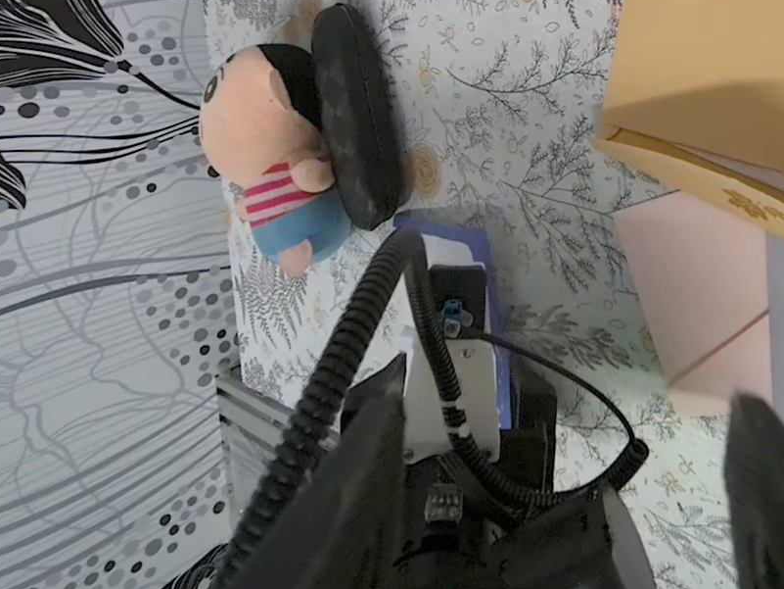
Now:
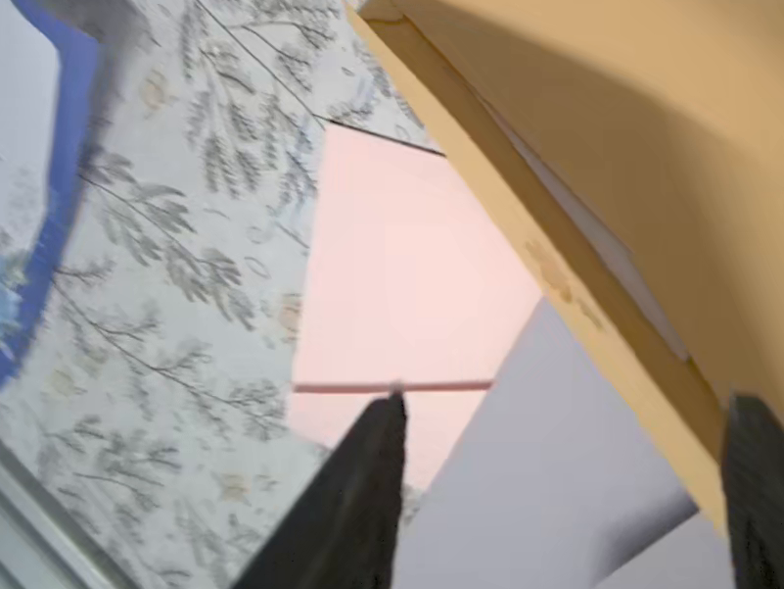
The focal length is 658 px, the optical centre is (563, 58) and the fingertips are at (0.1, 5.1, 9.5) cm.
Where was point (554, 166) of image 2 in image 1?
[726, 153]
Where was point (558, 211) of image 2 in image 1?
[742, 176]
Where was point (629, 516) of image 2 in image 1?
out of view
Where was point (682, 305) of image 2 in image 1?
out of view
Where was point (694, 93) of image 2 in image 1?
[772, 69]
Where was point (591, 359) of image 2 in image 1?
out of view
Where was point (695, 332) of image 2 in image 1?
out of view
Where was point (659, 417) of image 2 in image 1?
out of view
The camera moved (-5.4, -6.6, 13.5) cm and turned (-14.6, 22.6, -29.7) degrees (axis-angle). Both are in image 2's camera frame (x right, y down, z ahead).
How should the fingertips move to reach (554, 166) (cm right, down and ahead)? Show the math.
Same point in image 1: (726, 153)
Lens distortion: small
With the camera's turn undone = (726, 153) rotated by (14.6, -22.6, 29.7) degrees = (448, -10)
Disparity in y = -10 - 166 = -176 px
Pixels from centre = -10 - 58 = -68 px
Depth = (focal length * move down - pixels from centre * move ahead) / disparity = (658 * (-6.6) - (-68) * 13.5) / (-176) = (-4342.8 - (-918)) / (-176) = -3424.8 / (-176) = 19.5 cm
Right of the camera: about -0.3 cm
Down from the camera: about 2.9 cm
From the fingertips = (right, down, depth) - fingertips = (-0.3, 2.9, 19.5) - (0.1, 5.1, 9.5) = (-0.4, -2.2, 10.0) cm
Is that point where the fingertips would close? no
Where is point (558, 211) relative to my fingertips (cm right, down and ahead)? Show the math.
Same point in image 1: (742, 176)
Lens distortion: small
With the camera's turn undone = (742, 176) rotated by (14.6, -22.6, 29.7) degrees = (450, 16)
Disparity in y = 16 - 211 = -195 px
Pixels from centre = 16 - 58 = -42 px
Depth = (focal length * move down - pixels from centre * move ahead) / disparity = (658 * (-6.6) - (-42) * 13.5) / (-195) = (-4342.8 - (-567)) / (-195) = -3775.8 / (-195) = 19.4 cm
Right of the camera: about -0.1 cm
Down from the camera: about 4.2 cm
From the fingertips = (right, down, depth) - fingertips = (-0.1, 4.2, 19.4) - (0.1, 5.1, 9.5) = (-0.2, -0.9, 9.9) cm
Is that point where the fingertips would close? no
